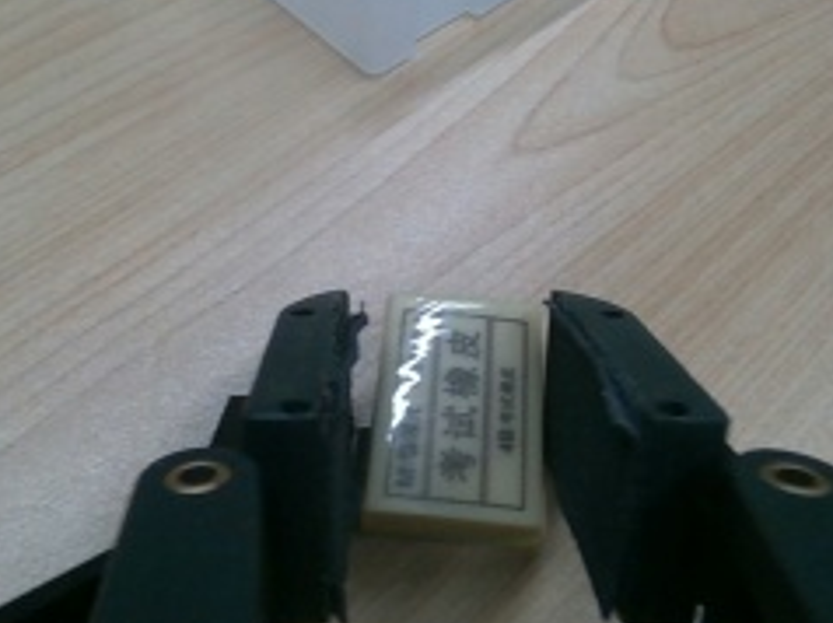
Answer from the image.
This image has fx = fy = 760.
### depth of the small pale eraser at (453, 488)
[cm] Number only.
8.6

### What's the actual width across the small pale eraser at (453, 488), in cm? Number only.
2.0

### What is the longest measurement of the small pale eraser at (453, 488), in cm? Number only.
2.9

